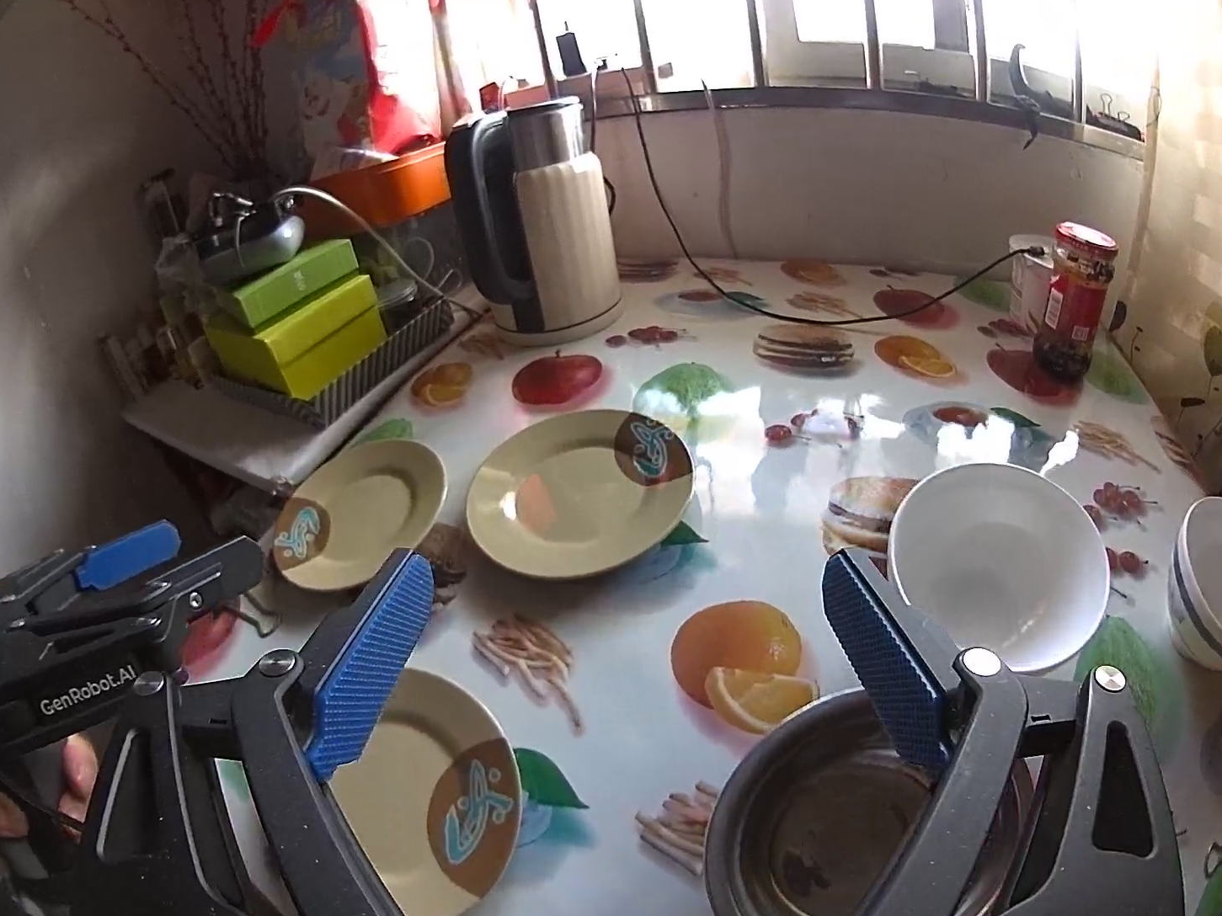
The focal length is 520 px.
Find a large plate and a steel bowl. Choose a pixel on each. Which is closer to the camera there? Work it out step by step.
Large plate: at (584, 491), depth ≈ 33.2 cm
Steel bowl: at (824, 806), depth ≈ 15.6 cm
Comparison: 15.6 < 33.2
Closer to the camera: steel bowl
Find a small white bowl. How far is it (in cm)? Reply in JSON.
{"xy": [992, 548], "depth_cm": 19.1}
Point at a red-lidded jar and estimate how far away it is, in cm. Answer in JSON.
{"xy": [1057, 358], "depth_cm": 34.5}
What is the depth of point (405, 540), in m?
0.307
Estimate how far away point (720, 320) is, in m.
0.510
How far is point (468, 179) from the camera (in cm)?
36.8
